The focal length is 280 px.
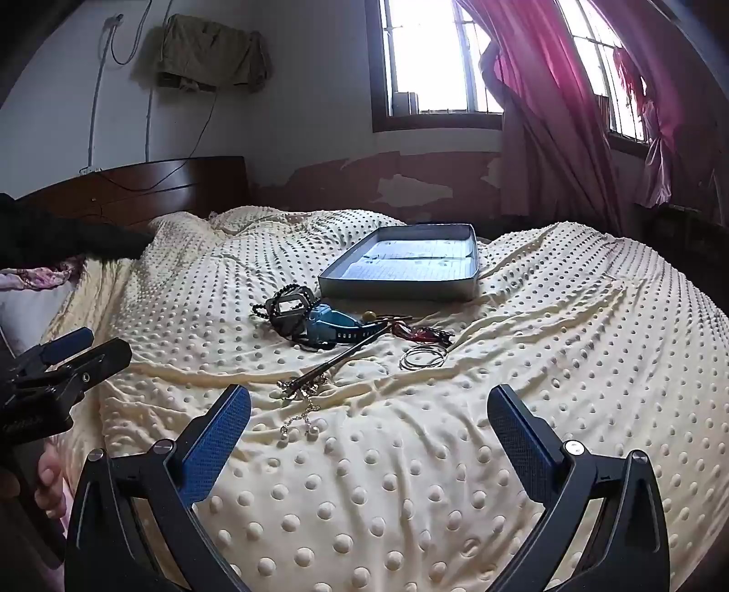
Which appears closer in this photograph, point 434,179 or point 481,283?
point 481,283

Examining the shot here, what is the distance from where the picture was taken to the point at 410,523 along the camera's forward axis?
0.386 feet

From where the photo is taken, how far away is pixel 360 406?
0.21 metres

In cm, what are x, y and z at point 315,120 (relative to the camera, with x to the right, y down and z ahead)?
(-28.5, -105.1, 130.8)

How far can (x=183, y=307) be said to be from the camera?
0.36 metres

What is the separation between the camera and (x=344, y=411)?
204 mm

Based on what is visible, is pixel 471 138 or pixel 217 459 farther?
pixel 471 138

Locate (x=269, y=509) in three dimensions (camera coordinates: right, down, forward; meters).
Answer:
(-0.055, 0.116, 0.122)

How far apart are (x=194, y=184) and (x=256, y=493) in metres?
1.57

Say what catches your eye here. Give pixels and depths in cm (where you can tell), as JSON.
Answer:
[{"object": "shallow grey rectangular tray", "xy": [396, 288], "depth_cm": 40.1}, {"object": "long dark hair stick", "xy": [339, 358], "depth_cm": 27.4}, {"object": "grey square-framed watch", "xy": [286, 313], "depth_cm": 33.6}, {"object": "teal plastic wristwatch", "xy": [330, 323]}, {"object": "pale yellow blanket", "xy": [410, 477], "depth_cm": 14.6}]

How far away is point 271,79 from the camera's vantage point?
1.26 m

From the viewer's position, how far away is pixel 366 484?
0.14 m

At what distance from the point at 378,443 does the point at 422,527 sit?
67 millimetres

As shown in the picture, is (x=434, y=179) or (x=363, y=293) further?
(x=434, y=179)

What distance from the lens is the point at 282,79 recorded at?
4.092ft

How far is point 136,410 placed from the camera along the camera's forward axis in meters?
0.19

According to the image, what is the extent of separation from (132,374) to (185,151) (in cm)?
146.8

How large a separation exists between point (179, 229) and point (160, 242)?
0.09m
